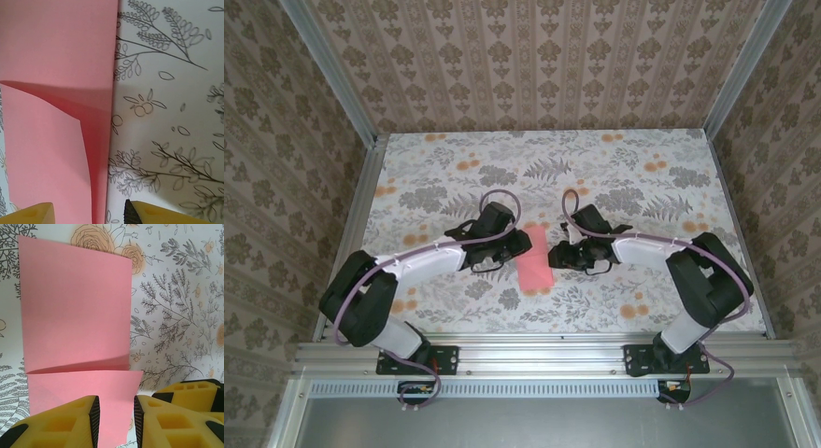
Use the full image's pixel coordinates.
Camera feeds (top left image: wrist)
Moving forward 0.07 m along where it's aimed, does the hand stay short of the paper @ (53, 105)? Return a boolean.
false
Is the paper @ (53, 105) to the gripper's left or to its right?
left
